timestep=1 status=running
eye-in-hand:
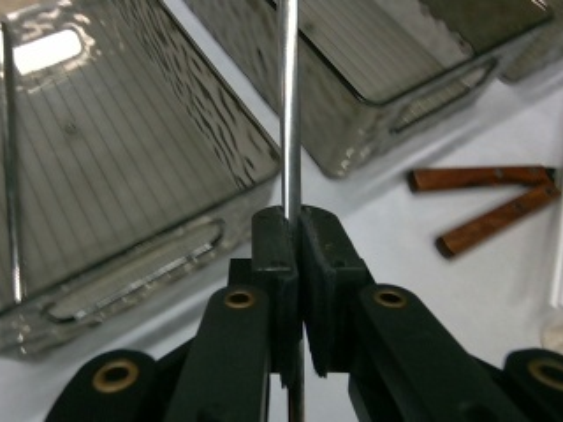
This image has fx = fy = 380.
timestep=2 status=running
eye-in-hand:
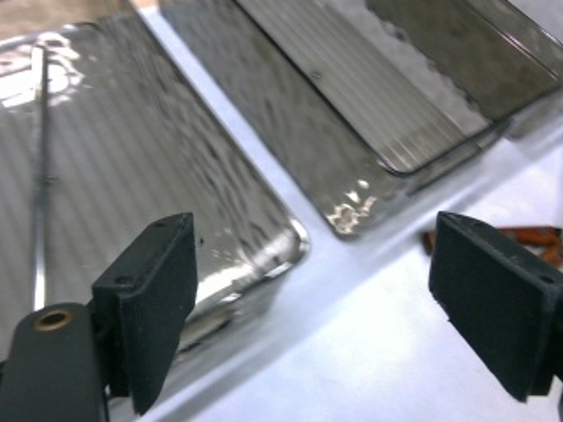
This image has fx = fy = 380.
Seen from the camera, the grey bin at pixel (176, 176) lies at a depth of 24 cm.
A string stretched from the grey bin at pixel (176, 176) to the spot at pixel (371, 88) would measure 18 cm.
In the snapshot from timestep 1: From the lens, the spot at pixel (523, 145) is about 29 cm away.
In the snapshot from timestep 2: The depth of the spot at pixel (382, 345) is 21 cm.
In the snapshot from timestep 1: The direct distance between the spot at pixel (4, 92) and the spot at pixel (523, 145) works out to 38 cm.
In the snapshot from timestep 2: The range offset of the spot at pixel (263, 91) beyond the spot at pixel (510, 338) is 16 cm.
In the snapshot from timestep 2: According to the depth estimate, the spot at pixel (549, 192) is 29 cm from the camera.
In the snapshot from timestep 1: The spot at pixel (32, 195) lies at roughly 22 cm from the camera.
